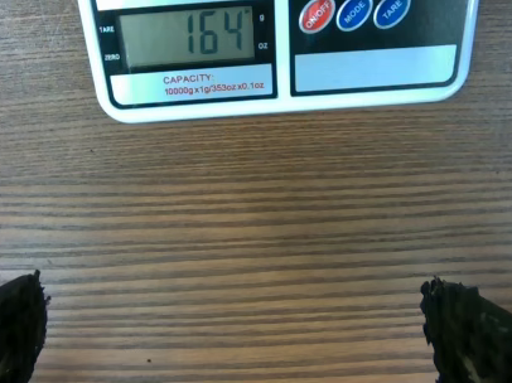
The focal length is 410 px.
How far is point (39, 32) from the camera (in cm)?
17.4
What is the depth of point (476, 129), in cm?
18.8
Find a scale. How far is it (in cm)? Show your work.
Location: (281, 69)
Edge pixels: (82, 26), (476, 26)
Span in pixels = 476 - 82 = 394 px
True span ≈ 15.2 cm
Distance = focal length * true span / span in pixels = 410 * 15.2 / 394 = 15.8 cm
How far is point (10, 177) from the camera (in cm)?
19.2
